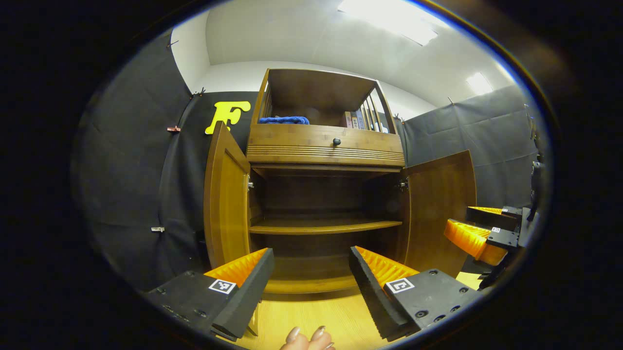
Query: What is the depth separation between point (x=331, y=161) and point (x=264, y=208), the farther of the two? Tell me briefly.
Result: Estimated 27.0 cm.
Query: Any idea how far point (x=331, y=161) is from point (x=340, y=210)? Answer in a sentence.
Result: I get 42.4 cm.
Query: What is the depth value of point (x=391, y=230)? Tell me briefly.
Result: Roughly 50.0 cm.
